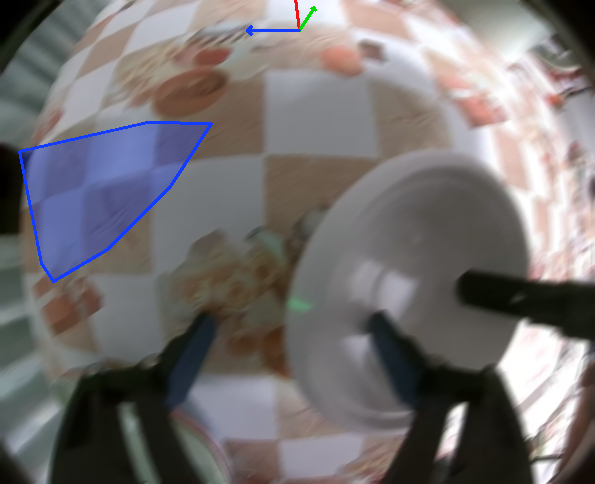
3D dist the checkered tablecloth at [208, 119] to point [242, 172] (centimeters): 5.3
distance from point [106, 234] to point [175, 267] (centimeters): 6.9
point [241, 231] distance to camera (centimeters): 14.7
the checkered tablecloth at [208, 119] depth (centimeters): 13.8
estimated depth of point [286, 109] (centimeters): 14.4
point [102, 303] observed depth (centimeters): 13.5
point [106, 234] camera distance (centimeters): 13.3
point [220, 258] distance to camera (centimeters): 14.6
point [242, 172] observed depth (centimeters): 14.4
